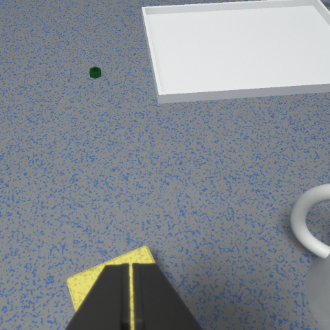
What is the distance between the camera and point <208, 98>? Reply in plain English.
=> 0.350 m from the camera.
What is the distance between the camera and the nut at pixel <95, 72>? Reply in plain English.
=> 0.368 m from the camera.
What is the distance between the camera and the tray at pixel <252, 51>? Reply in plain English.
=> 0.405 m from the camera.
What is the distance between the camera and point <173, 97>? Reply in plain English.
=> 0.340 m from the camera.
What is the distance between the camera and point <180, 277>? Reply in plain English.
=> 0.237 m from the camera.
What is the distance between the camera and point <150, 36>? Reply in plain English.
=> 0.397 m from the camera.
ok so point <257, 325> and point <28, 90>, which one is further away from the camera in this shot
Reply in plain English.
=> That would be point <28, 90>.
